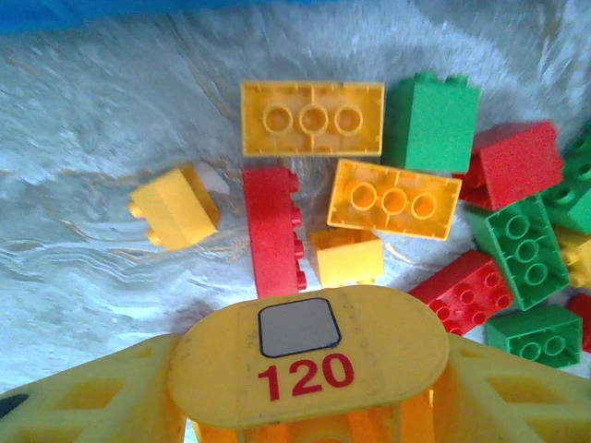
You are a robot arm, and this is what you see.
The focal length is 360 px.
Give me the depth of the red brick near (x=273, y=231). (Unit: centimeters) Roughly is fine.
The estimated depth of the red brick near (x=273, y=231) from the camera is 16 cm.
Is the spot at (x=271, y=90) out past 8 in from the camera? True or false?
false
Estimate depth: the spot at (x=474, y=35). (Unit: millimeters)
In camera coordinates, the spot at (x=474, y=35) has a depth of 185 mm.
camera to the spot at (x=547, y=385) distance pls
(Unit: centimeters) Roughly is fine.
Measured from the camera, the spot at (x=547, y=385) is 7 cm away.
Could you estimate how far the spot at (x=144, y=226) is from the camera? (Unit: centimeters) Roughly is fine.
Seen from the camera, the spot at (x=144, y=226) lies at a depth of 18 cm.
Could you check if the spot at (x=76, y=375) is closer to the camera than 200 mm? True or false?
true
